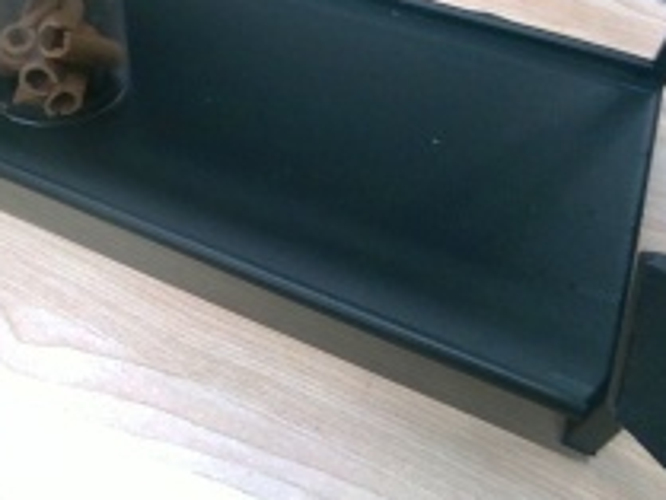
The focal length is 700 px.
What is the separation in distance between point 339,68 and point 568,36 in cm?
13.1

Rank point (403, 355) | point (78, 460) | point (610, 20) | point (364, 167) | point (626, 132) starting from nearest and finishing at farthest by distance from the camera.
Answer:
point (78, 460)
point (403, 355)
point (364, 167)
point (626, 132)
point (610, 20)

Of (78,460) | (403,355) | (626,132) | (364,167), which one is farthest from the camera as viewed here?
(626,132)

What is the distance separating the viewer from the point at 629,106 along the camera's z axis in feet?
1.049

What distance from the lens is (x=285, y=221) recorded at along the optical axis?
0.254 metres

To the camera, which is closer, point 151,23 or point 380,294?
point 380,294

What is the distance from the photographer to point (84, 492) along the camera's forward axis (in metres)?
0.195

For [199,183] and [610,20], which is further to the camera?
[610,20]

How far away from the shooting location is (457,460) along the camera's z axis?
219 millimetres

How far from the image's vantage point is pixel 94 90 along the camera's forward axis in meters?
0.268

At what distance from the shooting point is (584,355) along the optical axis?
0.237m

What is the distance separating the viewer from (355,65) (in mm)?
316

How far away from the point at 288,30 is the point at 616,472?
227 mm

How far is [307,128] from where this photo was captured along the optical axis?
0.940ft

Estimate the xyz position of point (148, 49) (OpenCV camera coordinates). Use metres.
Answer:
(-0.085, -0.092, 0.308)

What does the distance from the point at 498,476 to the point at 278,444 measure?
0.066 m

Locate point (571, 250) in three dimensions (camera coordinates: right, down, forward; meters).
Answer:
(0.084, 0.000, 0.264)

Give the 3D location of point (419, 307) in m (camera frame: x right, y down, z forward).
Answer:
(0.027, 0.019, 0.238)

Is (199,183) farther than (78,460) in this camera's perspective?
Yes

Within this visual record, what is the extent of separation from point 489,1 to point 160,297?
25.1 cm

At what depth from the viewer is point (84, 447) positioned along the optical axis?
20.3 cm

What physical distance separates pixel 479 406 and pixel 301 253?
77 mm

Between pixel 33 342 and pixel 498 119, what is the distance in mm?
207
